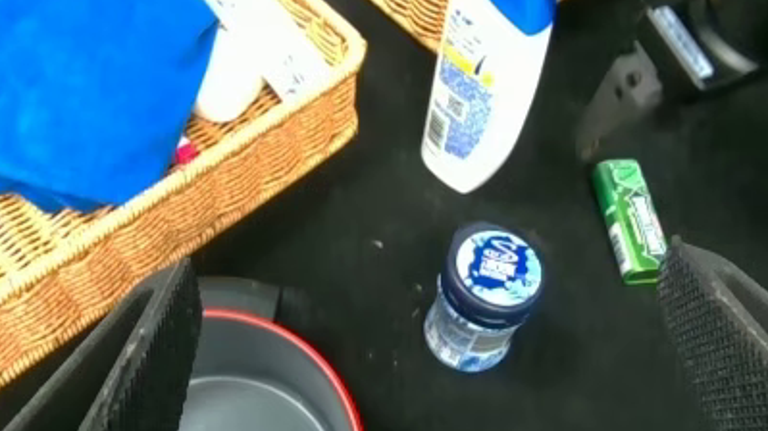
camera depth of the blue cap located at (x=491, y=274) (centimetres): 28.5
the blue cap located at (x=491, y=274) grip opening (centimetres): 4.3
